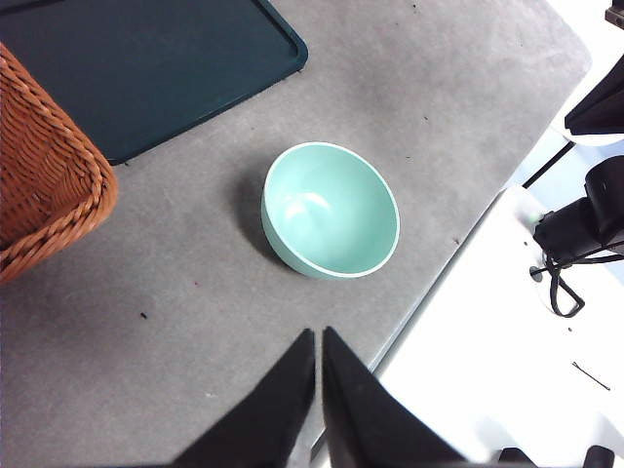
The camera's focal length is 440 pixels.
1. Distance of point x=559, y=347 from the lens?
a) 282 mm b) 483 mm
b)
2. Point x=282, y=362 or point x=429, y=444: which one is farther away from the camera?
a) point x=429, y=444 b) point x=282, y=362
b)
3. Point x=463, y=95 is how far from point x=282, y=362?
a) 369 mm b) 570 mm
b)
